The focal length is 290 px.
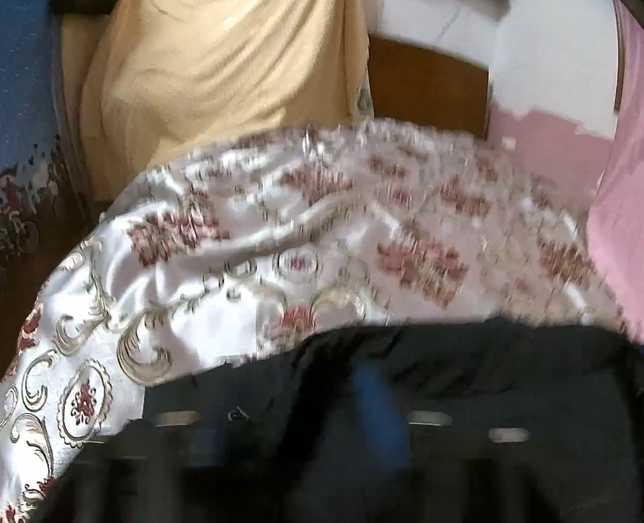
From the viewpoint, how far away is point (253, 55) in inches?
32.96

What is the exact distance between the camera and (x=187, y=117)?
0.789m

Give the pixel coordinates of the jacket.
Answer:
(516, 409)

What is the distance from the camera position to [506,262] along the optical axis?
1.495ft

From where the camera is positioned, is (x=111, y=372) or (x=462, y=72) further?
(x=462, y=72)

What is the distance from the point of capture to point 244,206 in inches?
17.45

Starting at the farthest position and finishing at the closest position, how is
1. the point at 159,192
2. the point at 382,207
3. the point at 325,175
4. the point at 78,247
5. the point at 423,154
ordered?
1. the point at 423,154
2. the point at 325,175
3. the point at 382,207
4. the point at 159,192
5. the point at 78,247

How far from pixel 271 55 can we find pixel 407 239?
2.907 feet

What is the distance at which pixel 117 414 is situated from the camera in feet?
0.547

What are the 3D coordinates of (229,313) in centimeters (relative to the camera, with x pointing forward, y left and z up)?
(28.9, 9.7, -5.4)

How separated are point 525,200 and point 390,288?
692mm

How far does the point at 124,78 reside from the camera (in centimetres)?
68.2

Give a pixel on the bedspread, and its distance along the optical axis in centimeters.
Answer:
[212,264], 33.4 centimeters

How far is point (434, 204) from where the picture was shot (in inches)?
22.60

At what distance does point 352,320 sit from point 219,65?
0.992 m

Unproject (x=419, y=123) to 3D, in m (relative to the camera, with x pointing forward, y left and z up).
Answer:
(1.331, -0.515, 0.730)

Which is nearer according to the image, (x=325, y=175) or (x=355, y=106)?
(x=325, y=175)

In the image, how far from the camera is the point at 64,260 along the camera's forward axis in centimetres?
29.6

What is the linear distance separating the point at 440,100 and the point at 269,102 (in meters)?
0.960
